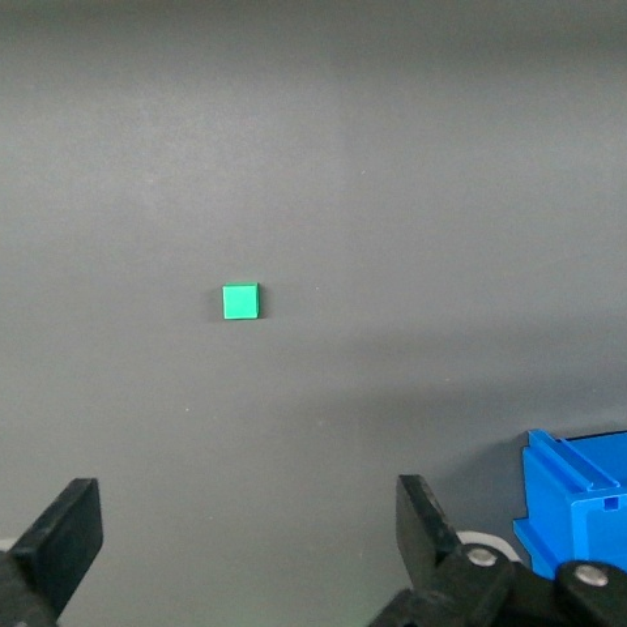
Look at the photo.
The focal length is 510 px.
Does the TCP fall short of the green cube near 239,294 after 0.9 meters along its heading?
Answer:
No.
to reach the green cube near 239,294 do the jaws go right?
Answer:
No.
